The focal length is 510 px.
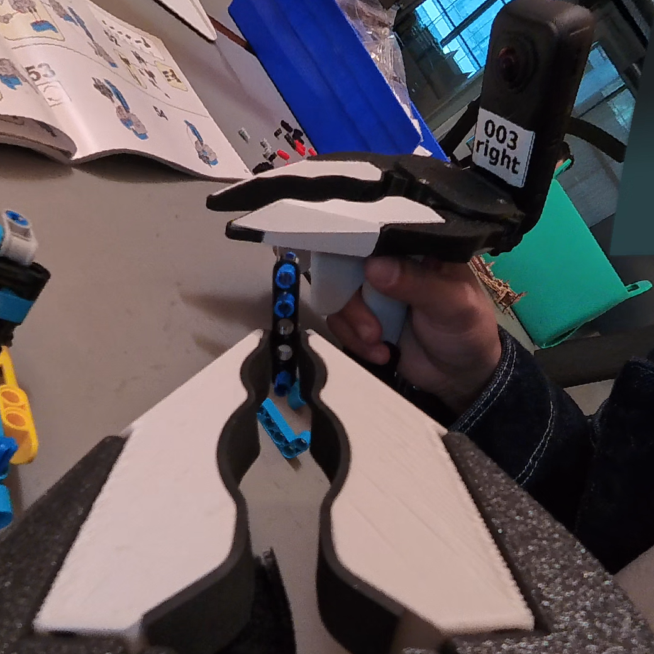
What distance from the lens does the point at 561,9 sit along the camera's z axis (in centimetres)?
24.3

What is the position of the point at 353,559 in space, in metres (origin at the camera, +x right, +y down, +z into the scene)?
(0.003, 0.034, 0.069)

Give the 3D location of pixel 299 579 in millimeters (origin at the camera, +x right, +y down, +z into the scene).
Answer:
(-13, 106, 198)

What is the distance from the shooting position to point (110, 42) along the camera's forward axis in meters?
0.318

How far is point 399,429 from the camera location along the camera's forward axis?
0.314ft

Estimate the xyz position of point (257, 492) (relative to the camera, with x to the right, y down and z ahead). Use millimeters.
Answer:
(-31, 73, 209)

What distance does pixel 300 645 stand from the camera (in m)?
0.179

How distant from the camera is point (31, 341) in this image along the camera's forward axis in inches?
6.34

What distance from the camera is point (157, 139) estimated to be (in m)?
0.292

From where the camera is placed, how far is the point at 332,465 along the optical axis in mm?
100

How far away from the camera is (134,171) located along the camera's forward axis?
27.2cm

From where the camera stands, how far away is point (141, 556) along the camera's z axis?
0.067 m
